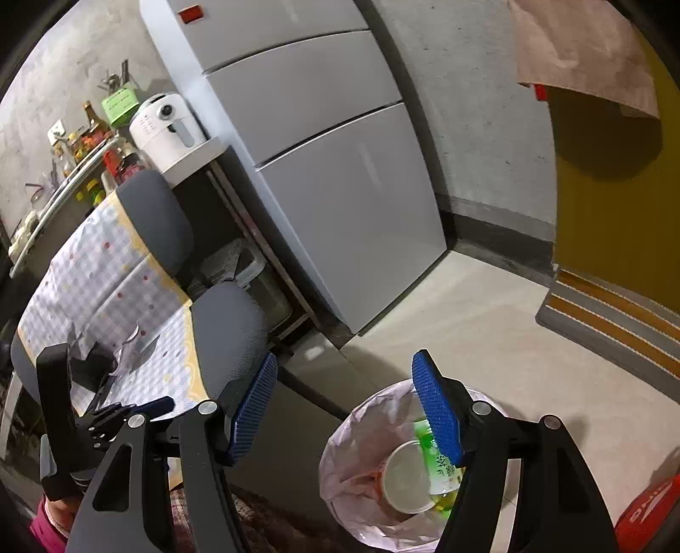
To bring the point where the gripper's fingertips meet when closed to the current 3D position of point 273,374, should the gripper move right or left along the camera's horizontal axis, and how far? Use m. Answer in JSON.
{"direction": "left", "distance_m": 0.032}

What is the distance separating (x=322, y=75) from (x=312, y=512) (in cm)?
107.9

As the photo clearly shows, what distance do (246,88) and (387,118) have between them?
39.5cm

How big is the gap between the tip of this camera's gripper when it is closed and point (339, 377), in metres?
0.692

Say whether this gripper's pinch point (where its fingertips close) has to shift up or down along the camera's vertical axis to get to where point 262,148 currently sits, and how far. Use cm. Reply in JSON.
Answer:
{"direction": "up", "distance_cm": 34.6}

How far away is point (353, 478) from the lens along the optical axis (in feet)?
1.066

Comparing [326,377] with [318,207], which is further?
[326,377]

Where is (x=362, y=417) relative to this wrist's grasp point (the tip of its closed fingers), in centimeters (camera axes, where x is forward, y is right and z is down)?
(24.6, 3.0, 16.3)

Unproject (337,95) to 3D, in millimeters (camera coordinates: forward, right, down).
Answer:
(525, -13, -487)

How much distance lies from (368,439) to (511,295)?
2.130 feet

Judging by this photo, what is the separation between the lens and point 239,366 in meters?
0.290

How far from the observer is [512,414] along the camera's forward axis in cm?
47.7

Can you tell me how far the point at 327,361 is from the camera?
0.849 meters

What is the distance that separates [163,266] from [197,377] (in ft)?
1.122

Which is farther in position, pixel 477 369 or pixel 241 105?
pixel 477 369

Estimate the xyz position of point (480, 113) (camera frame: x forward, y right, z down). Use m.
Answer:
(0.545, 0.391, -0.503)

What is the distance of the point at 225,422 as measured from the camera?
0.069 meters

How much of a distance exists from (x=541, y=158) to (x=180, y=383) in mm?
926

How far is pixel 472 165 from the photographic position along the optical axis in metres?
0.706

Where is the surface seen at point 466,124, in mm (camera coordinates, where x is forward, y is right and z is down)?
(610, 372, -496)

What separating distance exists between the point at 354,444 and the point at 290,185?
0.538m

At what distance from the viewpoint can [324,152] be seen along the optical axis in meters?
0.572

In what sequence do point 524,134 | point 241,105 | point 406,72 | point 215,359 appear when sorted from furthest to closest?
point 406,72, point 524,134, point 241,105, point 215,359

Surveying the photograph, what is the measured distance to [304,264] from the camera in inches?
30.10

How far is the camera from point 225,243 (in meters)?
1.042

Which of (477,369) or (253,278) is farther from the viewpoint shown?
(253,278)

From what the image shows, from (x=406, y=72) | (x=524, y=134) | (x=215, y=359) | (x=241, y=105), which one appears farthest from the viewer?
(x=406, y=72)
